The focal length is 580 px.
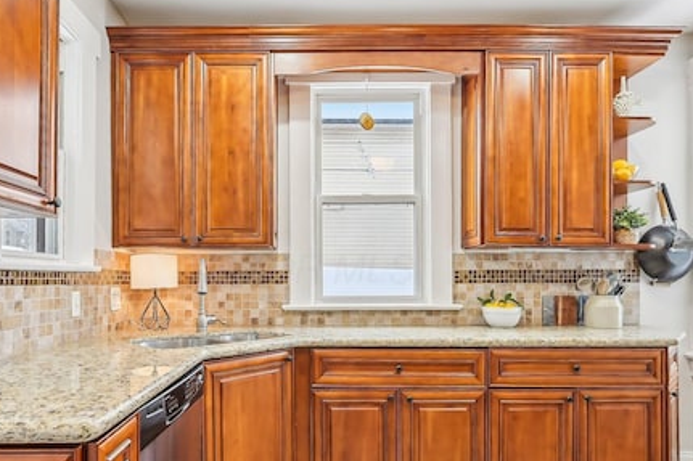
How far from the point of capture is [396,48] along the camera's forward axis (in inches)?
123

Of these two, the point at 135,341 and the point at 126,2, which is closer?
the point at 135,341

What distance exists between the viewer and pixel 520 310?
10.7 feet

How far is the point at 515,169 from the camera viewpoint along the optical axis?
3.11m

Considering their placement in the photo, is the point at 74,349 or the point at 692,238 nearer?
the point at 74,349

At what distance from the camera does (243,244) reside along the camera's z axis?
2976 mm

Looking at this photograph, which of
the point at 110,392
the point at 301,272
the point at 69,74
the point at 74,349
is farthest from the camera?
the point at 301,272

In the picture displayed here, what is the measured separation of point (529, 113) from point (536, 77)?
0.61ft

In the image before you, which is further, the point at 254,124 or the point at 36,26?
the point at 254,124

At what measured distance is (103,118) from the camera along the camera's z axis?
2893 mm

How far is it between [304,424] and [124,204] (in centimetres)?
142

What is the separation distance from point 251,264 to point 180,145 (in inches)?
31.0

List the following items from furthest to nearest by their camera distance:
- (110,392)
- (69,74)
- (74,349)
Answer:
(69,74) > (74,349) > (110,392)

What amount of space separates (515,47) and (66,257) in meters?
2.44

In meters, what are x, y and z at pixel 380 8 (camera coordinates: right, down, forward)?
(0.17, -1.17, 3.20)

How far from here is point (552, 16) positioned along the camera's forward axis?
11.1 feet

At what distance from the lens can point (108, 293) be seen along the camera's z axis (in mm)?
2869

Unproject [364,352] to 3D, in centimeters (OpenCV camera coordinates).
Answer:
(8, 57, 269)

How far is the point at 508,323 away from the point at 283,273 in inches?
50.5

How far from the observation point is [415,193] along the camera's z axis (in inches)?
136

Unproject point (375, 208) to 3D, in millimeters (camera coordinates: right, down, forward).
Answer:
(165, -127, 3450)

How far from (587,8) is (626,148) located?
32.9 inches

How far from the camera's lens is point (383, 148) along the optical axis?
11.4 feet
